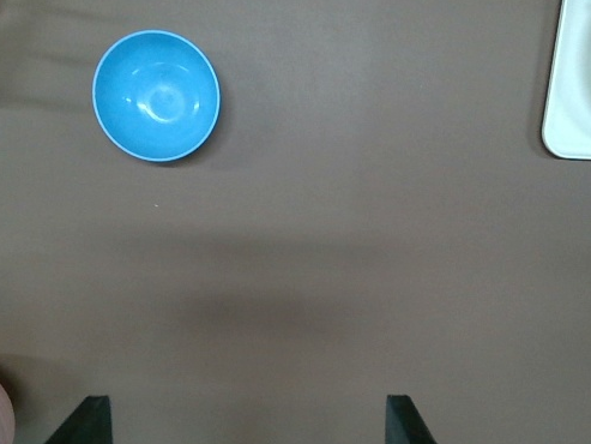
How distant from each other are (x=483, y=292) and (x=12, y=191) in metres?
0.600

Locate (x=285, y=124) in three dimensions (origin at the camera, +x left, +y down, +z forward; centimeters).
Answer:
(1.2, -11.5, 55.1)

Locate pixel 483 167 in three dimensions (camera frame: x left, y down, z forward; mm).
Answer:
(-229, -66, 573)

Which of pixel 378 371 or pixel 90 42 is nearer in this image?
pixel 90 42

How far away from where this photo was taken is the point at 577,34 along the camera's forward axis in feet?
1.798

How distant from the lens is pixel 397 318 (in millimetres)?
602

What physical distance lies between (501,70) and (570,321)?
33.5 centimetres

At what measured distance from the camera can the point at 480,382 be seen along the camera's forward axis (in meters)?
0.624

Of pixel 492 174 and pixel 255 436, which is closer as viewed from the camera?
pixel 492 174

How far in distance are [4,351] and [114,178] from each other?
0.901 ft

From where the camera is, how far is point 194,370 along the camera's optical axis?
23.65 inches

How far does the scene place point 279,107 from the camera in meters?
0.547

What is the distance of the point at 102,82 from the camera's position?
49.1 cm

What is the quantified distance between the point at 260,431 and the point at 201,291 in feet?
0.699

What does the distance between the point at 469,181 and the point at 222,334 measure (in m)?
0.363

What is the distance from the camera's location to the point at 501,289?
0.602 m

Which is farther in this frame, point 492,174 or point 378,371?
point 378,371

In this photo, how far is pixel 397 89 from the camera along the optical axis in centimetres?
55.0

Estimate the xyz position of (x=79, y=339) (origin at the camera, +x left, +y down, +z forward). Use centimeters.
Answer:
(27.9, 15.1, 58.5)

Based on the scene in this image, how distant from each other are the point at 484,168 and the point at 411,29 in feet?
0.613

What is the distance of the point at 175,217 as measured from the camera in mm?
564
